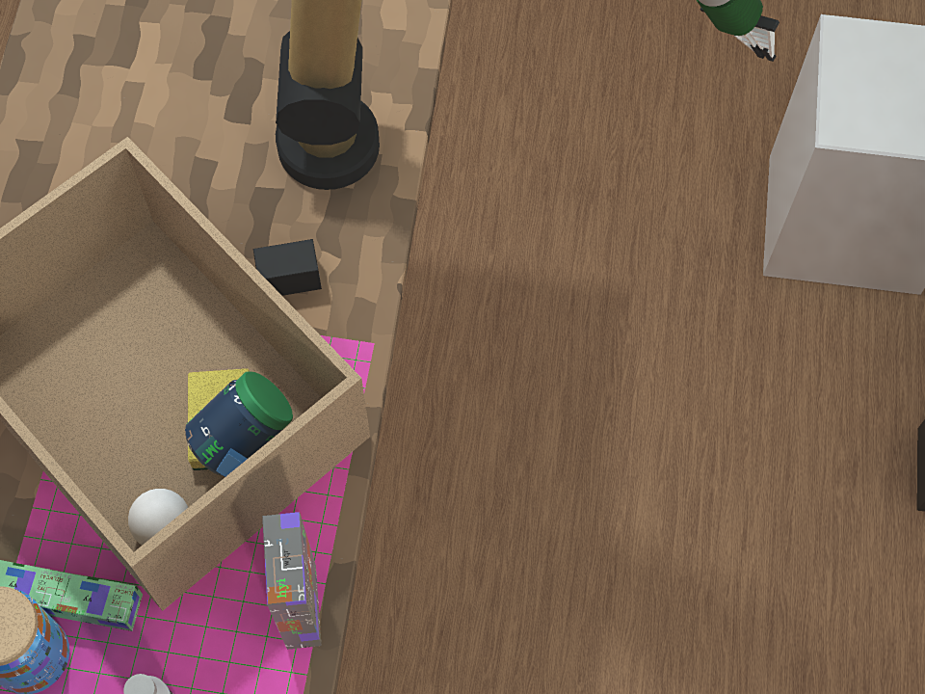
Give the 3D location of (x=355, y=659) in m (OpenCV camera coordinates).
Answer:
(-0.177, 0.515, 2.467)

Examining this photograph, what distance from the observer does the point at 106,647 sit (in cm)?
161.2

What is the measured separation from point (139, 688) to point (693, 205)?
1.666m

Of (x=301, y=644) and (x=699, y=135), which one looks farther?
(x=699, y=135)

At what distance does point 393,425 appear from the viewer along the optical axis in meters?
2.638

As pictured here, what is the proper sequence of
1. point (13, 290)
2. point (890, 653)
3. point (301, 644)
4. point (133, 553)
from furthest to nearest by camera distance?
1. point (890, 653)
2. point (13, 290)
3. point (301, 644)
4. point (133, 553)

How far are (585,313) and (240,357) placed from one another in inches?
43.12

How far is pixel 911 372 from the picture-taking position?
8.806 ft

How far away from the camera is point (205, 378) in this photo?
170.4 cm

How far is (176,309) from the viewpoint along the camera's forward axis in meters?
1.775

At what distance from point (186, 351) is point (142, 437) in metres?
0.116

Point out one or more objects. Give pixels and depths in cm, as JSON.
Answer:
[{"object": "box", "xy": [289, 266], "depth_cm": 174.7}, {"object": "cube", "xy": [230, 463], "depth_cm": 156.7}]

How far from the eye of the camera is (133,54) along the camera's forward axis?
75.99 inches

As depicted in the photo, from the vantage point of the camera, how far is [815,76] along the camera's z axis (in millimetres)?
2438

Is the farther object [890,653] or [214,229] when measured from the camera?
[890,653]

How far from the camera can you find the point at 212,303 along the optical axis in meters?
1.779

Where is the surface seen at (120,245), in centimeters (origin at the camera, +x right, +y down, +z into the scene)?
(-41.3, -12.3, 181.0)

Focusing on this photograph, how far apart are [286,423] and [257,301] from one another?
149 millimetres
